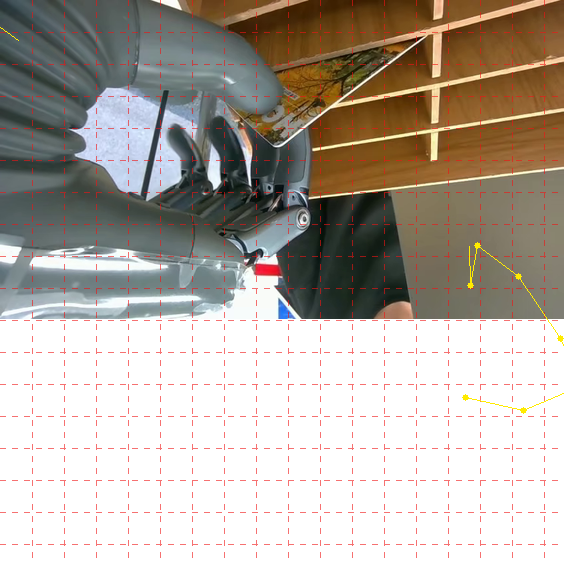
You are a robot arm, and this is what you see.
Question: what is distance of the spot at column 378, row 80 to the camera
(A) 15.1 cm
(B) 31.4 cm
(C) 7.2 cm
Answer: (A) 15.1 cm

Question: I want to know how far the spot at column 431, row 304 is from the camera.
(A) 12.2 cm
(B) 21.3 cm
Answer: (B) 21.3 cm

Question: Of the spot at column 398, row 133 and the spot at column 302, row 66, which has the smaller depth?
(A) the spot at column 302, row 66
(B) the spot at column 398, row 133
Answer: (A) the spot at column 302, row 66

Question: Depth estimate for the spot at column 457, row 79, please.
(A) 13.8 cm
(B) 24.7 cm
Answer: (A) 13.8 cm

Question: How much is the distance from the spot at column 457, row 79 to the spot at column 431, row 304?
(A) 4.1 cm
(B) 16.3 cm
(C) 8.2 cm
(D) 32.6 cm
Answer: (B) 16.3 cm

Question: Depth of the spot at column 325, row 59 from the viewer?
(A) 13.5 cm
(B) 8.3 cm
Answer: (A) 13.5 cm

